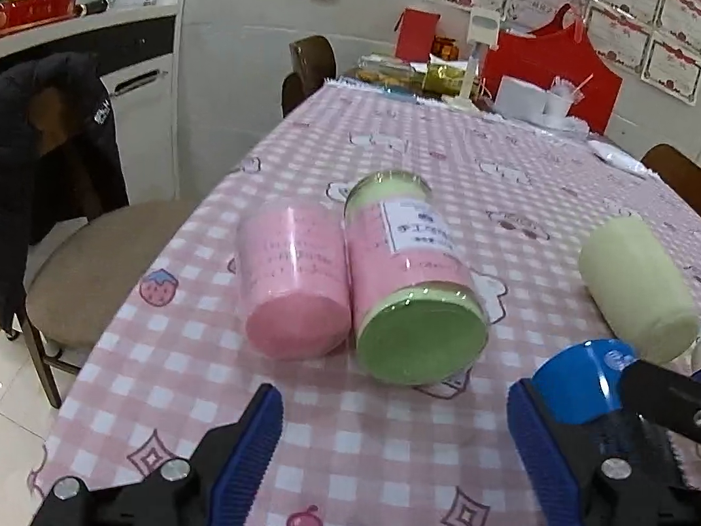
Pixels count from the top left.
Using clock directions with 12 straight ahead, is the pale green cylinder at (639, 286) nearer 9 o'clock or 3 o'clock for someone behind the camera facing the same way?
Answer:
3 o'clock
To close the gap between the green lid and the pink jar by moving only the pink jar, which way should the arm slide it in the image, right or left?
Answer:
right
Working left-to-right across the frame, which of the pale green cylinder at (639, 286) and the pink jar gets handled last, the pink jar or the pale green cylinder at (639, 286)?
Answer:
the pale green cylinder
